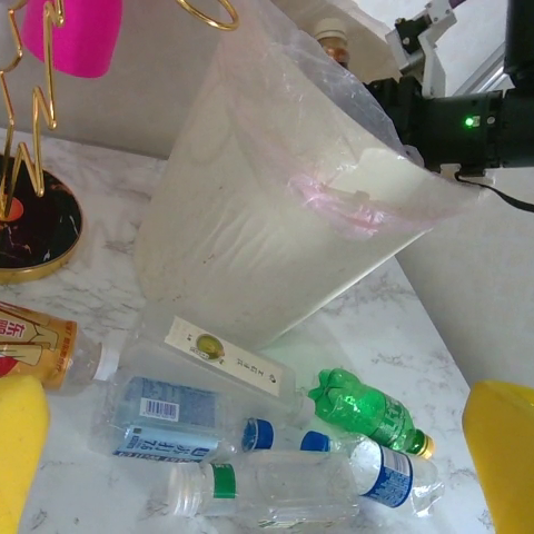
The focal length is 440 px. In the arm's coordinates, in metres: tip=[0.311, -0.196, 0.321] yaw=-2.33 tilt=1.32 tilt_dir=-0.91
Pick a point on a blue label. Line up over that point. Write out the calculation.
Blue label: at (169, 417)
Where the gripper would land: below the picture
Gap right in the picture ≈ 0.067 m
Gap up in the picture ≈ 0.108 m
Picture right, in the arm's axes = (cos(yaw), sin(yaw)) = (cos(-2.33), sin(-2.33)) = (-0.688, -0.725)
Picture up, in the arm's axes = (-sin(yaw), cos(yaw)) = (0.725, -0.688)
Move = gap right × picture right + gap up × picture up = 0.067 × (-0.688, -0.725) + 0.108 × (0.725, -0.688) = (0.032, -0.123) m
Target = tip + move = (0.311, -0.196) + (0.032, -0.123) = (0.343, -0.319) m
Length of the move = √(0.032² + (-0.123)²) = 0.127 m
Lined up before the move (within 0.02 m)? 0.127 ≥ 0.02, so no
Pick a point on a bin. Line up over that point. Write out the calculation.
Bin: at (264, 256)
Where the gripper would land: below the picture
Gap right in the picture ≈ 0.090 m
Gap up in the picture ≈ 0.213 m
Picture right, in the arm's axes = (cos(yaw), sin(yaw)) = (cos(-2.33), sin(-2.33)) = (-0.688, -0.725)
Picture up, in the arm's axes = (-sin(yaw), cos(yaw)) = (0.725, -0.688)
Move = gap right × picture right + gap up × picture up = 0.090 × (-0.688, -0.725) + 0.213 × (0.725, -0.688) = (0.093, -0.212) m
Target = tip + move = (0.311, -0.196) + (0.093, -0.212) = (0.404, -0.408) m
Length of the move = √(0.093² + (-0.212)²) = 0.232 m
Lined up before the move (within 0.02 m)? 0.232 ≥ 0.02, so no
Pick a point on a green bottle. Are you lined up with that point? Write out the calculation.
Green bottle: at (369, 413)
Where the gripper would land: below the picture
Gap right in the picture ≈ 0.296 m
Gap up in the picture ≈ 0.170 m
Picture right, in the arm's axes = (cos(yaw), sin(yaw)) = (cos(-2.33), sin(-2.33)) = (-0.688, -0.725)
Picture up, in the arm's axes = (-sin(yaw), cos(yaw)) = (0.725, -0.688)
Move = gap right × picture right + gap up × picture up = 0.296 × (-0.688, -0.725) + 0.170 × (0.725, -0.688) = (-0.080, -0.332) m
Target = tip + move = (0.311, -0.196) + (-0.080, -0.332) = (0.231, -0.528) m
Length of the move = √((-0.080)² + (-0.332)²) = 0.342 m
Lined up (within 0.02 m)? 0.342 ≥ 0.02, so no
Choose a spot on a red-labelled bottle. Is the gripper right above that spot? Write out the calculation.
Red-labelled bottle: at (2, 339)
Where the gripper would land: below the picture
Gap right in the picture ≈ -0.070 m
Gap up in the picture ≈ 0.133 m
Picture right, in the arm's axes = (cos(yaw), sin(yaw)) = (cos(-2.33), sin(-2.33)) = (-0.688, -0.725)
Picture up, in the arm's axes = (-sin(yaw), cos(yaw)) = (0.725, -0.688)
Move = gap right × picture right + gap up × picture up = -0.070 × (-0.688, -0.725) + 0.133 × (0.725, -0.688) = (0.145, -0.041) m
Target = tip + move = (0.311, -0.196) + (0.145, -0.041) = (0.456, -0.237) m
Length of the move = √(0.145² + (-0.041)²) = 0.151 m
Lined up (within 0.02 m)? 0.151 ≥ 0.02, so no
